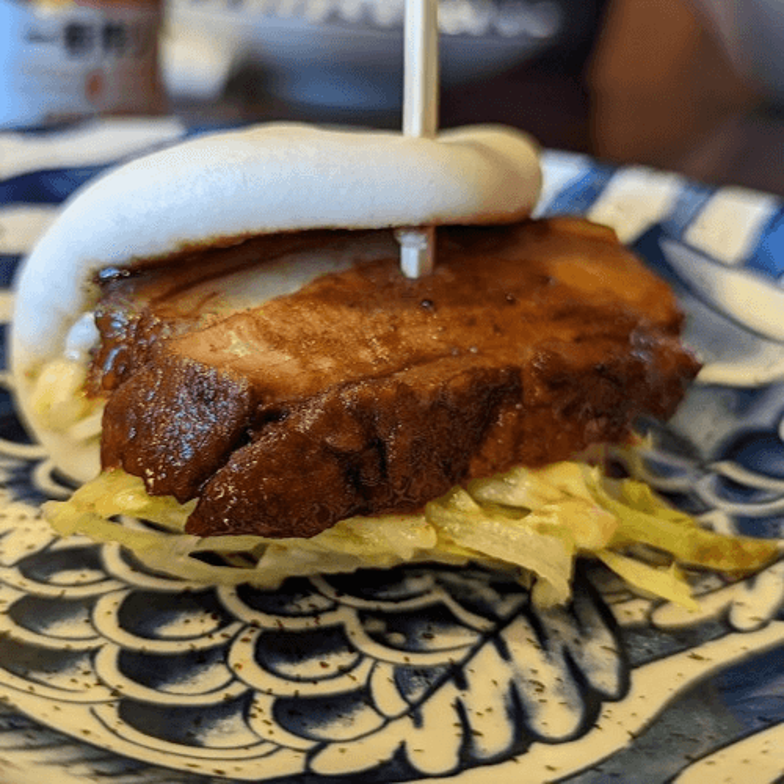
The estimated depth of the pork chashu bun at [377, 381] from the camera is 0.22m.
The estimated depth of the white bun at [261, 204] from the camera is 0.23m.
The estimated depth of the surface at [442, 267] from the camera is 0.25m.
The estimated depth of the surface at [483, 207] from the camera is 0.24m.
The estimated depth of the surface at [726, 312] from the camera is 0.32m.
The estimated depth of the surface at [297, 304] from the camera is 0.23m.
